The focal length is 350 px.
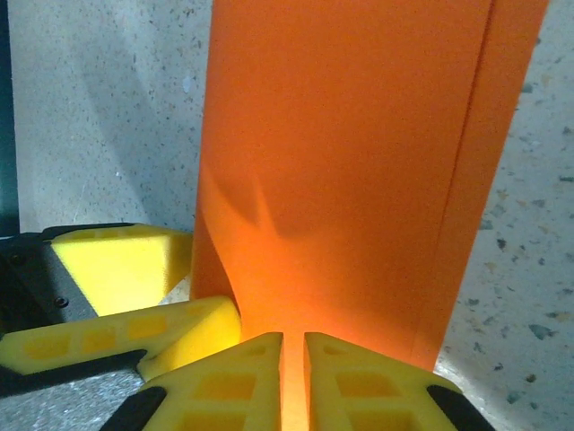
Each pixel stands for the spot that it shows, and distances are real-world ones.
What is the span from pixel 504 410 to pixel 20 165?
596 mm

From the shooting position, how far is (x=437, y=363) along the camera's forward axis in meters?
0.096

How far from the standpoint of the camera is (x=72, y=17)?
28.5 cm

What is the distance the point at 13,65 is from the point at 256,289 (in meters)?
0.536

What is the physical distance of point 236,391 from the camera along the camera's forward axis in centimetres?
7.1

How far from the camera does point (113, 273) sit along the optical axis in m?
0.162

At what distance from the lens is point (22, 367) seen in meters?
0.080

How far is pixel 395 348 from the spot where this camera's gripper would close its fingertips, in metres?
0.031

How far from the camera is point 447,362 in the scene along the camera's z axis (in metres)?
0.095

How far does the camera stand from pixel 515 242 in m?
0.081

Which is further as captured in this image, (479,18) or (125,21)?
(125,21)

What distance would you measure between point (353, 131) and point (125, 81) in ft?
0.611

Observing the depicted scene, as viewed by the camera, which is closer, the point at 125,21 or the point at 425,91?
the point at 425,91

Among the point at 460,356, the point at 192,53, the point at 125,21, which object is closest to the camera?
the point at 460,356

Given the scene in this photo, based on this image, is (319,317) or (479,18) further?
(319,317)

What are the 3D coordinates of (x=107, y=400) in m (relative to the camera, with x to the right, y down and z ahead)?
(-0.042, 0.042, 0.081)

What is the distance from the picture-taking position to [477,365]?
0.293 ft

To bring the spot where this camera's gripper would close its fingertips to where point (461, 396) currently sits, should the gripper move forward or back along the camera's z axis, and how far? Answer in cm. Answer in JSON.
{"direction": "back", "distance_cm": 3.3}

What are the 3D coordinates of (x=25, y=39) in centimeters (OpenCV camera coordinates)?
(-30.2, -20.7, 40.0)

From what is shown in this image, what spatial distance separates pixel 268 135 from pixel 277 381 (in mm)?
74

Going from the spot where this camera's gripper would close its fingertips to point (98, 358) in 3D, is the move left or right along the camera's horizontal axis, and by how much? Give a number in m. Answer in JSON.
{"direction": "left", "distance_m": 0.047}

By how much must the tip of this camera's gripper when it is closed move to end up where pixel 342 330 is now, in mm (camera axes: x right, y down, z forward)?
(15, 0, 15)

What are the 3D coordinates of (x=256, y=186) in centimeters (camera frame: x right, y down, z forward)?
(-1.0, -1.1, 11.7)

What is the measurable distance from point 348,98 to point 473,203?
1.70 inches

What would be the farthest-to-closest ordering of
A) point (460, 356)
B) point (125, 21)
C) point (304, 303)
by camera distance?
point (125, 21) → point (304, 303) → point (460, 356)

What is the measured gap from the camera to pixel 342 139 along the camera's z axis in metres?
0.101

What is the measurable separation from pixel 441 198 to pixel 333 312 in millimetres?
46
